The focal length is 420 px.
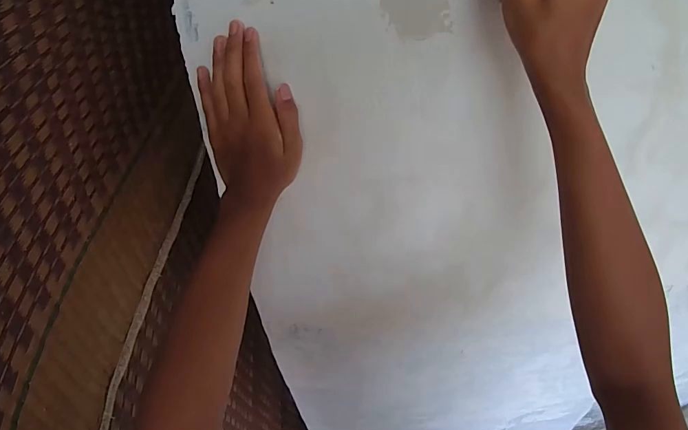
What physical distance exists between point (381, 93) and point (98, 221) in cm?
30.1

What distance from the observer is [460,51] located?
13.54 inches

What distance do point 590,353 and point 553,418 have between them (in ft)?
2.426

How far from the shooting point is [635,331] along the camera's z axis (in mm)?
255

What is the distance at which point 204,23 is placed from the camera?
13.32 inches

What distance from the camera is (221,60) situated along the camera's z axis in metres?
0.350

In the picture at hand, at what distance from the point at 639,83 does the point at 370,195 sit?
1.030ft

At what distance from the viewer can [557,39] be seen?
24.0 centimetres

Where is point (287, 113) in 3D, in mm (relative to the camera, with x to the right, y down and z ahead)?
(-53, -92, 378)

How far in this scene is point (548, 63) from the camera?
249mm

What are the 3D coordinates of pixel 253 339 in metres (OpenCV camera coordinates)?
(-0.197, 0.267, 0.865)

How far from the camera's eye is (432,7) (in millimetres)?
322

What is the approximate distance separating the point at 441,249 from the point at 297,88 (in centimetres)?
25.3

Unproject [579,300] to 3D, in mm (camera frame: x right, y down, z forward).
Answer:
(184, 71, 292)

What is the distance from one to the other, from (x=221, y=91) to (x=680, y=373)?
1.125m

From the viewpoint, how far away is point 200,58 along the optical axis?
1.178 feet

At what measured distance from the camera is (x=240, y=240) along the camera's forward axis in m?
0.387

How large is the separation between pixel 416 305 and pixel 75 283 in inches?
16.59
